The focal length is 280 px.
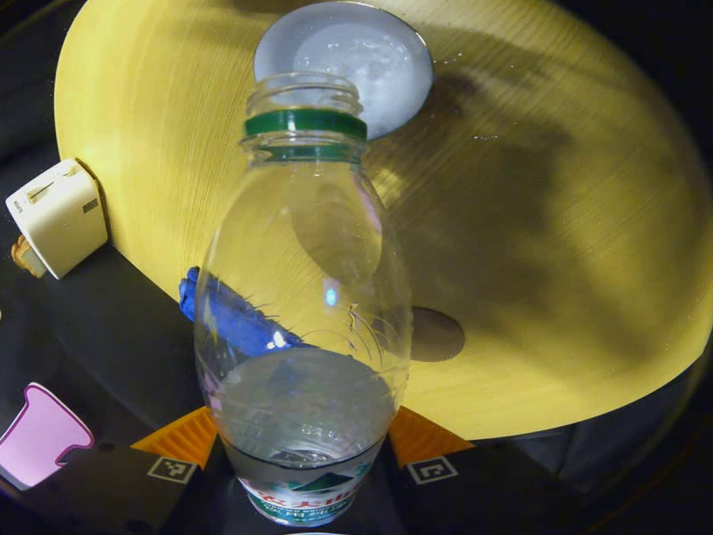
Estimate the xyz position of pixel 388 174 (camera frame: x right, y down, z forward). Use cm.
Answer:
(2.2, -6.6, 16.6)

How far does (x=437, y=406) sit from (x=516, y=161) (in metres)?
0.419

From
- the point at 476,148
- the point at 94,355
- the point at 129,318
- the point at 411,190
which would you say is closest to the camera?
the point at 476,148

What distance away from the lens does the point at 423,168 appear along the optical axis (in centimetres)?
15.5

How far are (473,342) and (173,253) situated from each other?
1.320ft

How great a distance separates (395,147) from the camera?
0.151 m

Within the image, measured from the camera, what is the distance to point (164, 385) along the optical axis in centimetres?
32.8

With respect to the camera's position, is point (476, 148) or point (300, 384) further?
point (476, 148)

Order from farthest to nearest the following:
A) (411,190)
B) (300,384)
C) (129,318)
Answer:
1. (129,318)
2. (411,190)
3. (300,384)

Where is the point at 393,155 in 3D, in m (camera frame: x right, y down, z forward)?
(0.025, -0.075, 0.155)

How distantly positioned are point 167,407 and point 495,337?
0.458m

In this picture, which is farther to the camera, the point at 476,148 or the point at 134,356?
the point at 134,356

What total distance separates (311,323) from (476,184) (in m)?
0.137

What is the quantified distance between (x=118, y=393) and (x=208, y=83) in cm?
47.8

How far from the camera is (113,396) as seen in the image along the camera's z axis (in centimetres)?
25.9

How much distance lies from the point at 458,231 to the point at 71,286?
1.991 ft

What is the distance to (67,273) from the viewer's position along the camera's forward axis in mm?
317

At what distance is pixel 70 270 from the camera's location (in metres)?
0.324

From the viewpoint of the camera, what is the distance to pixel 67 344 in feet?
0.824

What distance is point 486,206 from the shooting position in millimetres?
157

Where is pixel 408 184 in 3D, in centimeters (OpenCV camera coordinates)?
(3.5, -5.8, 16.7)

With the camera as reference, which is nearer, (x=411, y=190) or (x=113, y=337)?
(x=411, y=190)

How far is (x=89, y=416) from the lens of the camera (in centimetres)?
20.7
